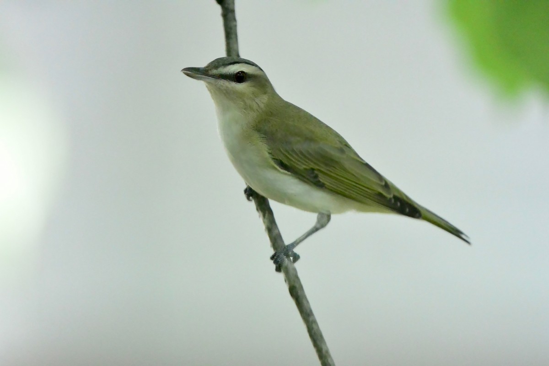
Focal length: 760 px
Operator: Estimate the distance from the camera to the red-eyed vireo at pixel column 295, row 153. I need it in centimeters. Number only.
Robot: 30.1
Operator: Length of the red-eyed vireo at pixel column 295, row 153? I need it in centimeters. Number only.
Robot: 13.2
